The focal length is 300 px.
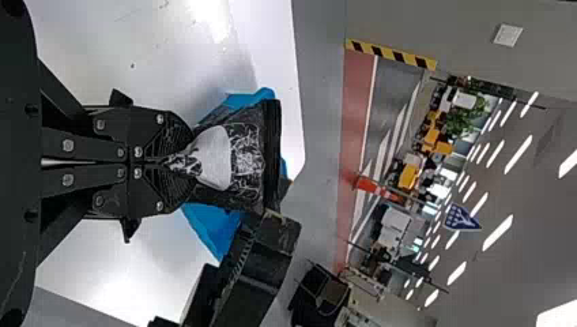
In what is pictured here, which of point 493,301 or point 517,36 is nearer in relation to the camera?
point 517,36

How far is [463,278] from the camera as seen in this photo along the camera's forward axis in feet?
18.121

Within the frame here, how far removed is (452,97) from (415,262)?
16.685 feet

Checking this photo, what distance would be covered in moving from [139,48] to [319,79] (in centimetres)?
228.6

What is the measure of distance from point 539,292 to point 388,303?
3.240 m

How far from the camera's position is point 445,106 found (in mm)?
9100

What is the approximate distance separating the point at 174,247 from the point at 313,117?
7.572 feet

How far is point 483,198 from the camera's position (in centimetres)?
651.3

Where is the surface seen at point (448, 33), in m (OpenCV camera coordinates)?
(1.150, -0.931, 2.104)

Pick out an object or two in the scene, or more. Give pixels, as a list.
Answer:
- glossy black plastic packet (238,154)

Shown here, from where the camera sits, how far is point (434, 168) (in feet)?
29.584

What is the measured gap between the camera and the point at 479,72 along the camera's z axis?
7.083 feet

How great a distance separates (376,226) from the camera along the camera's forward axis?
7.733m

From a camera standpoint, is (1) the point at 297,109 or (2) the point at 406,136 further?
(2) the point at 406,136

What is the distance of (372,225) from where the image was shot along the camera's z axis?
7703mm

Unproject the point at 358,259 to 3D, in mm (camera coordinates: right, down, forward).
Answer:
(1770, 2467, 7461)

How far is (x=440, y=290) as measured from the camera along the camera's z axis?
612.5 cm

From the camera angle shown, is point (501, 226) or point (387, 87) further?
point (501, 226)
